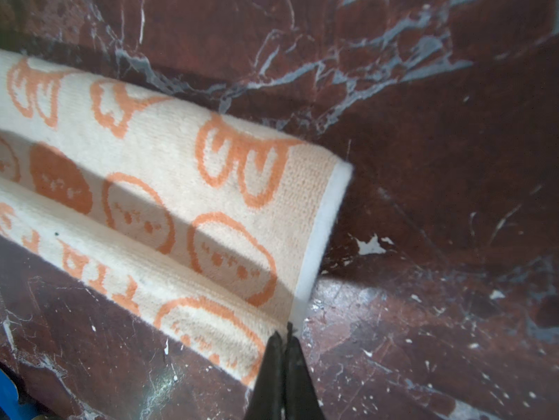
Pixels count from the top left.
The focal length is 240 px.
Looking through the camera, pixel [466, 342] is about 10.4 centimetres away.
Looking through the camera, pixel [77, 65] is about 13.5 centimetres away.
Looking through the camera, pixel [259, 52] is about 10.3 centimetres away.
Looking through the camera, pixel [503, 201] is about 8.8 centimetres away.
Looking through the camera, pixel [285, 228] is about 9.0 centimetres away.
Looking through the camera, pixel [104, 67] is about 12.9 centimetres away.
